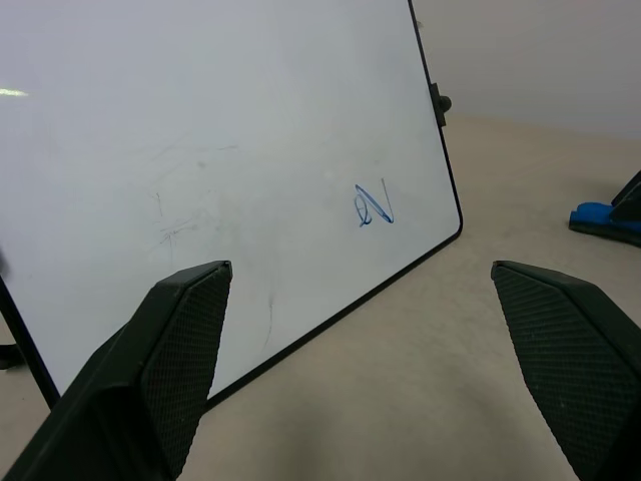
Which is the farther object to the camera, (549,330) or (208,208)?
(208,208)

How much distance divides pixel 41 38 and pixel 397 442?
207 mm

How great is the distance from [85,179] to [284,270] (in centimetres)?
9.7

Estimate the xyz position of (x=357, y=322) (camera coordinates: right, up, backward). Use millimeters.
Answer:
(21, -45, -224)

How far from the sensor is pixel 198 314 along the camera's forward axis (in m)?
0.08

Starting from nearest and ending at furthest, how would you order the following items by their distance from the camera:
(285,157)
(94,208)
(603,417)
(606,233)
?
(603,417) → (94,208) → (285,157) → (606,233)

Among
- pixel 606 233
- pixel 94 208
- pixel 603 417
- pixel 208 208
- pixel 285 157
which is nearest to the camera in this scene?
pixel 603 417

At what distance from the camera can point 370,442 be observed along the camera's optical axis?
0.16 metres

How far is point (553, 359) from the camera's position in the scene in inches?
3.09

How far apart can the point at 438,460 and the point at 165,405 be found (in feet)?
0.41

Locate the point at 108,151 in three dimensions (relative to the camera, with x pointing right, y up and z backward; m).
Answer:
(-0.085, 0.036, -0.157)

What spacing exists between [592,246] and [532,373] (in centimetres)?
26.0

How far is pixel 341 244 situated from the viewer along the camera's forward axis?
0.23 m

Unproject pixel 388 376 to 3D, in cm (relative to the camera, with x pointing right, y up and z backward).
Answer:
(3.2, -6.5, -18.9)

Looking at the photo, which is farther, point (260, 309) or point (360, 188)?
point (360, 188)

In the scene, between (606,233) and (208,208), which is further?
(606,233)

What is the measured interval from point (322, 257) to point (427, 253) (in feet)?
0.31

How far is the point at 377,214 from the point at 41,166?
0.568ft

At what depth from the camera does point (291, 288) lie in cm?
20.6

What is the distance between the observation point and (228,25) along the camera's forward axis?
192 mm

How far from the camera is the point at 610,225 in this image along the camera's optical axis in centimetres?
29.6

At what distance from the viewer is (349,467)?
0.15 m

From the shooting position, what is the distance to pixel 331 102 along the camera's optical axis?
22.9 centimetres
